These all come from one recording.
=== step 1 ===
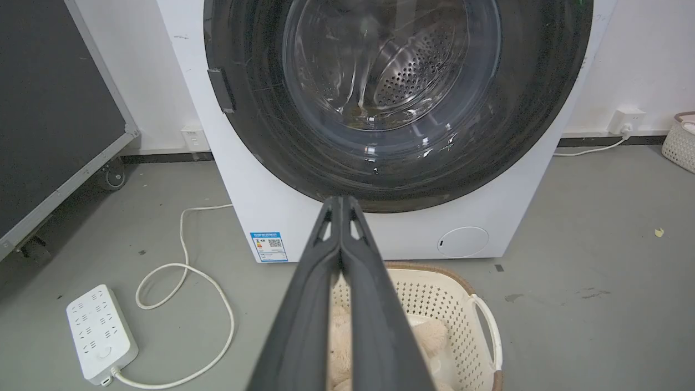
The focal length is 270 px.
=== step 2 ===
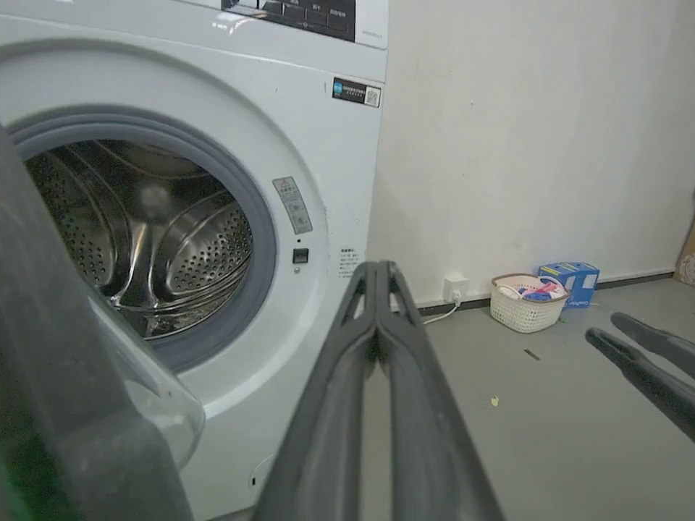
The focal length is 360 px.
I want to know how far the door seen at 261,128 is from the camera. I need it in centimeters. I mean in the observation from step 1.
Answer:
Close to 41.2 cm.
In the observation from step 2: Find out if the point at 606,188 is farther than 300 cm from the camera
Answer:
no
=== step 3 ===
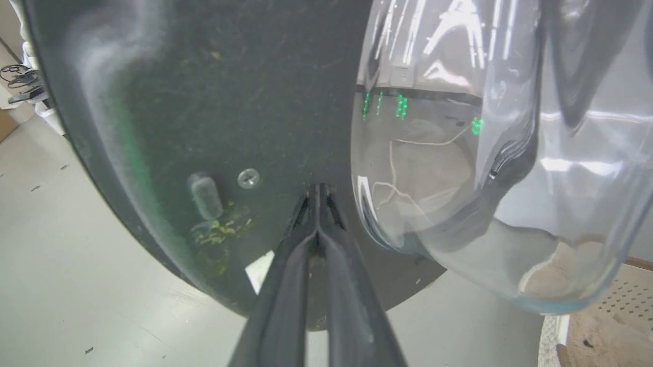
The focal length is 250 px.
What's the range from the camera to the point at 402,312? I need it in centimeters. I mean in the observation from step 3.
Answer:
52.5 cm or so.
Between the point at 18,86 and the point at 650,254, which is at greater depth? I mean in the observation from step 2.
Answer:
That would be the point at 650,254.
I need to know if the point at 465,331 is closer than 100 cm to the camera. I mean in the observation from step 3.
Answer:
yes
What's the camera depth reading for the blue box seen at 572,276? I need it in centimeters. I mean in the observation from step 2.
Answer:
That's 143.6 cm.
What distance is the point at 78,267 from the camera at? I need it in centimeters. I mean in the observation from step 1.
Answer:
Maybe 74.7 cm.
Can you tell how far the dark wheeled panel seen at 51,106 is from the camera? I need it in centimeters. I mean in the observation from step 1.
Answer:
About 72.7 cm from the camera.
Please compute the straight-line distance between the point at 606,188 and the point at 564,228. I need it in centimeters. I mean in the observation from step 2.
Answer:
That's roughly 28.4 cm.
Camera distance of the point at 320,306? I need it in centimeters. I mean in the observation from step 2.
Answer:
That's 51.8 cm.
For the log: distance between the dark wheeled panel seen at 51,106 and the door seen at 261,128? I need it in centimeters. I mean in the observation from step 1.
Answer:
Looks like 80.4 cm.
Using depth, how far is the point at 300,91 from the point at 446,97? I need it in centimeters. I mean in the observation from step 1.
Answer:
They're about 24.2 cm apart.
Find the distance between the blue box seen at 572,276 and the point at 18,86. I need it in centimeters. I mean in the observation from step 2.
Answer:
Around 169.9 cm.
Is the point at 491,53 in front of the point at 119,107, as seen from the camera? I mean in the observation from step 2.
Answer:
no
